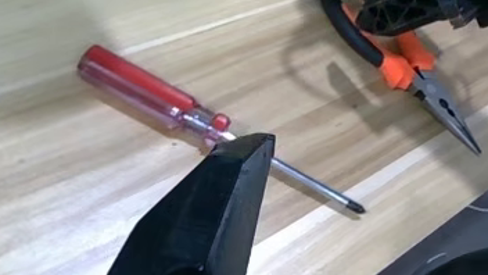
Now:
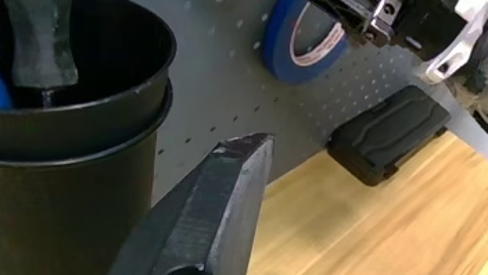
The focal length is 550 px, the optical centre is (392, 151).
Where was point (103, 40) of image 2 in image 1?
out of view
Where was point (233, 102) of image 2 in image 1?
out of view
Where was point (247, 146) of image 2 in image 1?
on the gripper
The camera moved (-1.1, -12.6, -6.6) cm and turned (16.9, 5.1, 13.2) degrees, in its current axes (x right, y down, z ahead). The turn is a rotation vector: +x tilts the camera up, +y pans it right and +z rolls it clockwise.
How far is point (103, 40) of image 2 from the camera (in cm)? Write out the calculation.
Match in image 1: out of view, so can't triangulate
Estimated depth ≈ 21.1 cm
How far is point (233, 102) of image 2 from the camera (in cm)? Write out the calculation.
Match in image 1: out of view, so can't triangulate
Estimated depth ≈ 40.7 cm
